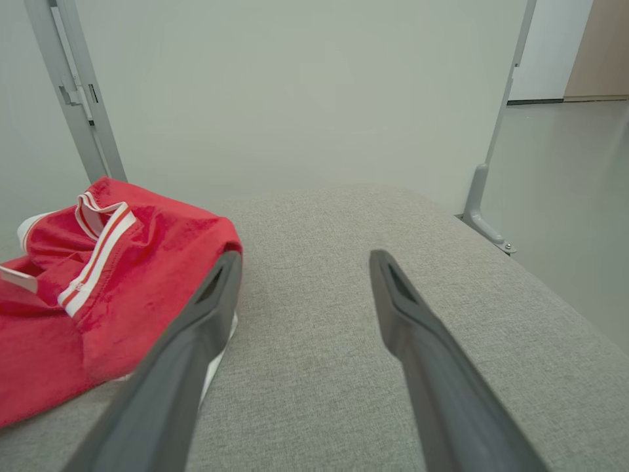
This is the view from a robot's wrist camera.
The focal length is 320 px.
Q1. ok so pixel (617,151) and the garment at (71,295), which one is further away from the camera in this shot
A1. pixel (617,151)

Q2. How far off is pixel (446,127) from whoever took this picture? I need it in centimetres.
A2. 86.9 centimetres

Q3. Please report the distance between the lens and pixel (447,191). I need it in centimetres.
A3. 98.0 centimetres

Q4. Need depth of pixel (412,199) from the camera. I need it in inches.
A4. 18.8 inches

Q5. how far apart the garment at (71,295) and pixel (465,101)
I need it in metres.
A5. 0.931 metres

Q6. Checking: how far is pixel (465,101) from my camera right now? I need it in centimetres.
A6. 84.8 centimetres

